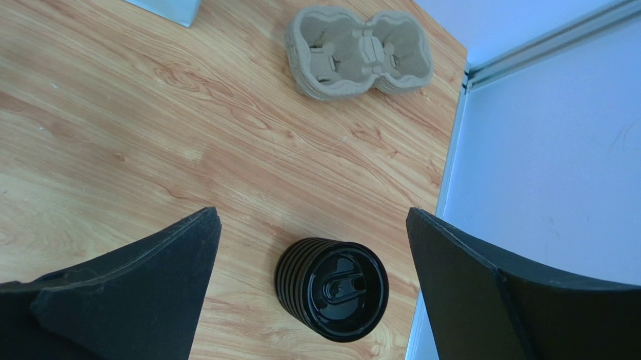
closer one (the surface at (190, 148), the surface at (571, 195)):
The surface at (190, 148)
estimated depth of the surface at (477, 283):
3.4 inches
distance camera to the surface at (432, 13):
22.4 inches
dist the surface at (593, 168) to the surface at (166, 327):
20.3 inches
far object the surface at (593, 168) vs the surface at (507, 28):
The surface at (507, 28)
Distance (the surface at (477, 283), the surface at (190, 148)):
12.4 inches
the surface at (166, 327) observed depth:
3.8 inches
